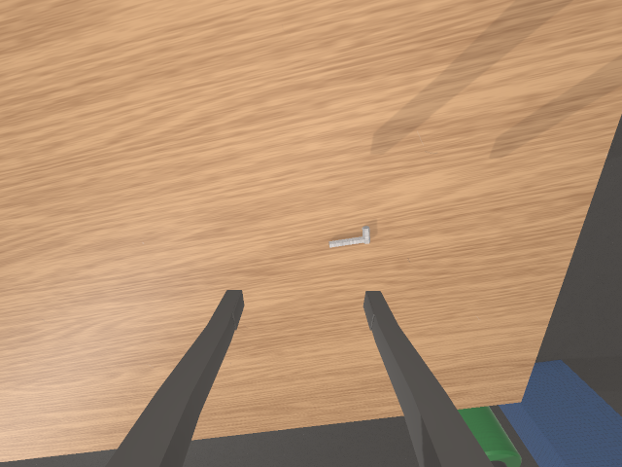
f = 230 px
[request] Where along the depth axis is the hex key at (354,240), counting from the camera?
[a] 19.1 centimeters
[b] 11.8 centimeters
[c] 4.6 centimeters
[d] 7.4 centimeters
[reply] a
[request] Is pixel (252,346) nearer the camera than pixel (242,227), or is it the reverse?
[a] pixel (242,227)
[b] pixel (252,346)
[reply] a
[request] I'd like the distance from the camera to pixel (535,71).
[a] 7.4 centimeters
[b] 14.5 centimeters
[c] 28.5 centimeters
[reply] b
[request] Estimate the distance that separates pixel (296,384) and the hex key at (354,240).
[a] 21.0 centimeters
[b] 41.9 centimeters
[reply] a
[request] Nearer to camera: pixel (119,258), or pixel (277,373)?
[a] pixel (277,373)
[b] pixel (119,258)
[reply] b
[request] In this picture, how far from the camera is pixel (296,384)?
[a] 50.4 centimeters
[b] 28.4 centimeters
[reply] b
